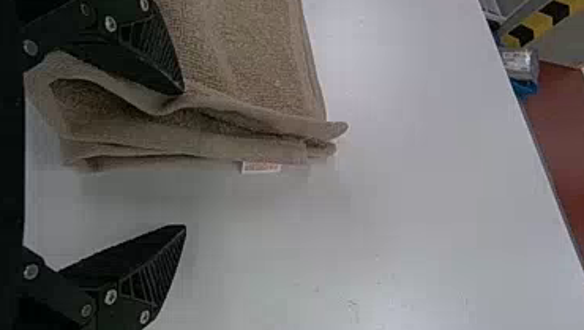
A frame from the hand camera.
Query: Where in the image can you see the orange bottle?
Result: not found
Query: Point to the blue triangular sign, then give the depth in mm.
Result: no blue triangular sign in view
Query: Can you tell if the spot at pixel (524, 272) is more than 650 millimetres away from the camera?
Result: no
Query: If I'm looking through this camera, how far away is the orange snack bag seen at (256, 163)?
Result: not in frame
Query: How long would a straight line from the spot at pixel (376, 43) to the towel seen at (232, 41) be?
Result: 142 millimetres
